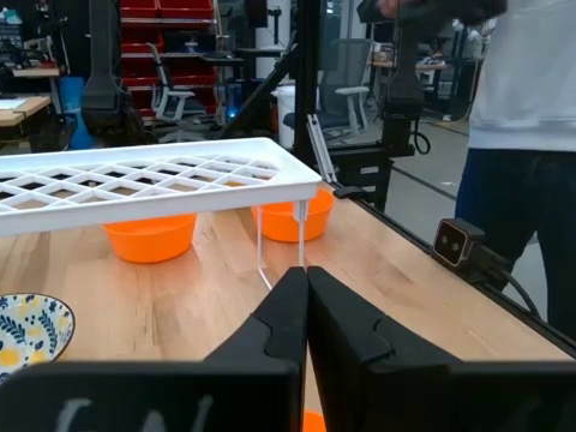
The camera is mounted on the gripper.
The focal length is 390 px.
Work out how far the person at (x=564, y=157) is from the camera's viewpoint. In meters, please.
=> 0.511
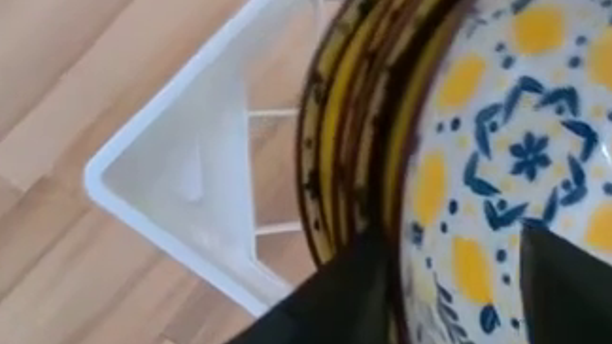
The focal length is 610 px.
Work out how far the spot at pixel (x=38, y=80) is from the camera's viewpoint. In meters, please.
=> 0.299
